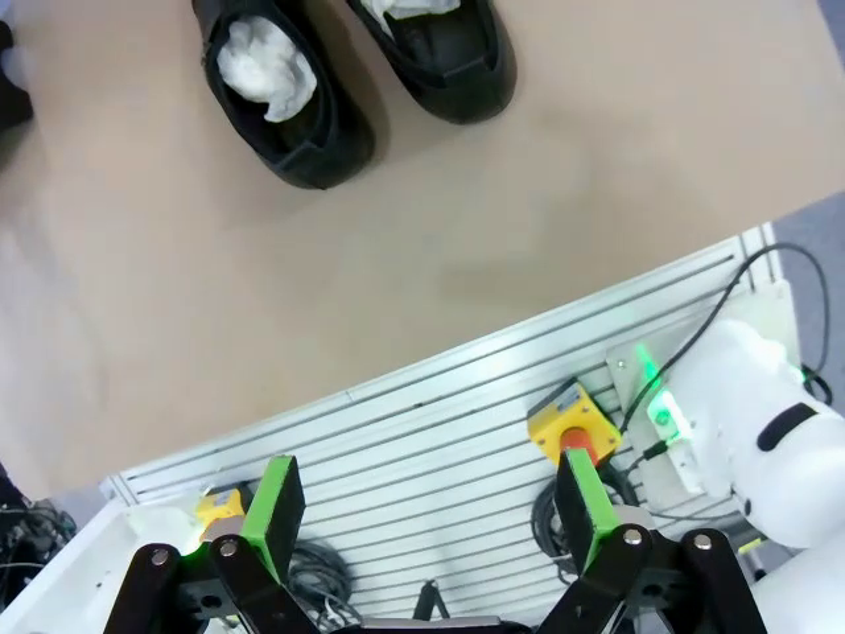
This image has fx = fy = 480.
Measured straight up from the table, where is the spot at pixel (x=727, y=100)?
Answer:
Measured up from the table, the spot at pixel (x=727, y=100) is at 0.0 inches.
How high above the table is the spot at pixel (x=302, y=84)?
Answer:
The spot at pixel (x=302, y=84) is 2.0 inches above the table.
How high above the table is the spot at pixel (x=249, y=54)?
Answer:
Relative to the table, the height of the spot at pixel (x=249, y=54) is 2.8 inches.
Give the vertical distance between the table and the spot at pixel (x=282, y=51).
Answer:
The spot at pixel (x=282, y=51) is 2.4 inches above the table.
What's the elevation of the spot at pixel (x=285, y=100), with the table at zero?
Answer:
Relative to the table, the height of the spot at pixel (x=285, y=100) is 2.2 inches.
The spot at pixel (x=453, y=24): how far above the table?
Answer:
Measured up from the table, the spot at pixel (x=453, y=24) is at 2.9 inches.
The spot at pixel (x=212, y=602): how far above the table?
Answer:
Relative to the table, the height of the spot at pixel (x=212, y=602) is 11.8 inches.
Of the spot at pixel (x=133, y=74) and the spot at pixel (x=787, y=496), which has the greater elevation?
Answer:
Of the spot at pixel (x=133, y=74) and the spot at pixel (x=787, y=496), the spot at pixel (x=787, y=496) is higher.
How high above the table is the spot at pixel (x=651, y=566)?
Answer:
Measured up from the table, the spot at pixel (x=651, y=566) is at 11.1 inches.
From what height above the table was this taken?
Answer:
The lens's height over the table is 13.9 inches.
